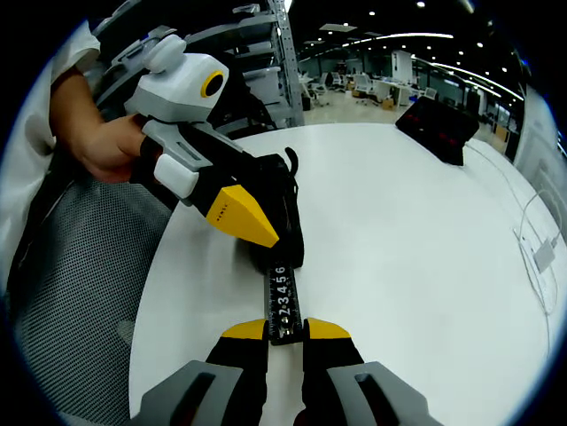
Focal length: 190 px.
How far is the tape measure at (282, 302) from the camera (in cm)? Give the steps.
Real size ≈ 2.2 cm
Endpoints: (266, 304), (298, 301)
Apparent size = √((298 − 266)² + (304 − 301)²) = 32 px
Distance = focal length × real size ÷ apparent size = 190 × 2.2 ÷ 32 = 13.1 cm
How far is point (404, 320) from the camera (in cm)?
12.0
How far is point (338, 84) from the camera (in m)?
3.753
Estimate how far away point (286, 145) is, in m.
0.364
